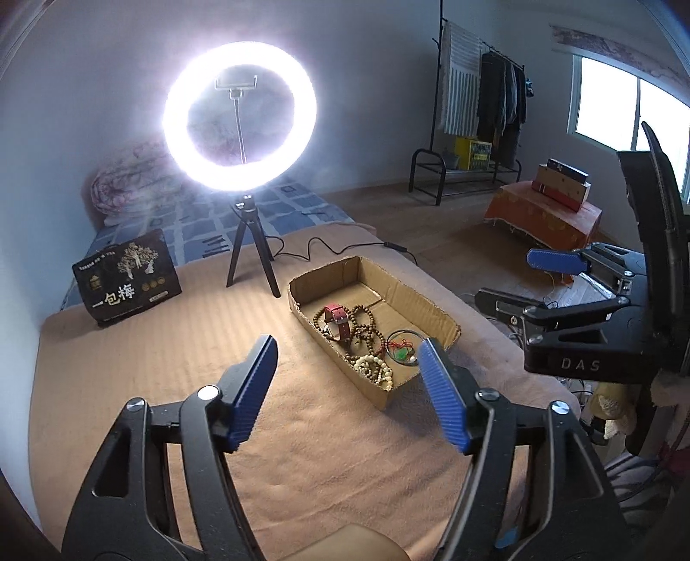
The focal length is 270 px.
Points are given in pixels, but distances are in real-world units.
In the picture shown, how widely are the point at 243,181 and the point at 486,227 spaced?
163.3cm

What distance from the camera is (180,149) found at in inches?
13.30

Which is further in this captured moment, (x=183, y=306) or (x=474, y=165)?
(x=474, y=165)

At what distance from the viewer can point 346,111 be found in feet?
5.429

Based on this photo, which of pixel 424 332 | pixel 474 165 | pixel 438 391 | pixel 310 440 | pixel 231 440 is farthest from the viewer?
pixel 474 165

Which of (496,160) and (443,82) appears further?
(496,160)

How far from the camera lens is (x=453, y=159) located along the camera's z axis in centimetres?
187.9

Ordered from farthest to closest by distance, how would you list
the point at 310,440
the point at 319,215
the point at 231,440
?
1. the point at 319,215
2. the point at 310,440
3. the point at 231,440

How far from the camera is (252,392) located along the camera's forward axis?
0.083 metres

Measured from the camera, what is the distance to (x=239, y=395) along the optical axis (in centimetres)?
7.6

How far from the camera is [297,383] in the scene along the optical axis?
359 mm

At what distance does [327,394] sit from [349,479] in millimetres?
129

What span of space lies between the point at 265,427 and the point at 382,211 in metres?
1.585

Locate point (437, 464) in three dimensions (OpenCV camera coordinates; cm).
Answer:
(11.6, 24.3, 25.7)

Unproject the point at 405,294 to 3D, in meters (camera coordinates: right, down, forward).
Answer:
(0.103, 0.038, 0.458)

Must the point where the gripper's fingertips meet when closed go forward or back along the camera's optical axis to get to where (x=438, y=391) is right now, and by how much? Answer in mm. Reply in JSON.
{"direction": "back", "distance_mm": 42}

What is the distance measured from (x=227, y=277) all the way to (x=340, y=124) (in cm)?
157.0

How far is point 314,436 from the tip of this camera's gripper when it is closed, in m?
0.243

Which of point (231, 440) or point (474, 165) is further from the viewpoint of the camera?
point (474, 165)

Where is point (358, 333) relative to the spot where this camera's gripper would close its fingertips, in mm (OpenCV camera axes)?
(20, 66, 302)

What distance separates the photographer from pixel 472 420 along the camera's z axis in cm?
6.6

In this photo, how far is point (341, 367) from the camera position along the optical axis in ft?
1.209

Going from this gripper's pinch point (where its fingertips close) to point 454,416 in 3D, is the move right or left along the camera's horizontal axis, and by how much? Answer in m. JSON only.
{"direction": "right", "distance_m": 0.036}

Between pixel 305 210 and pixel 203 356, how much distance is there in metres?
0.634

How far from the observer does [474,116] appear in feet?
5.737

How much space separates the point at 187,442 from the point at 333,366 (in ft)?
1.152

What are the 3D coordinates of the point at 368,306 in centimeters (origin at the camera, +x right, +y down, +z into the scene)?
(4.2, 6.3, 49.1)
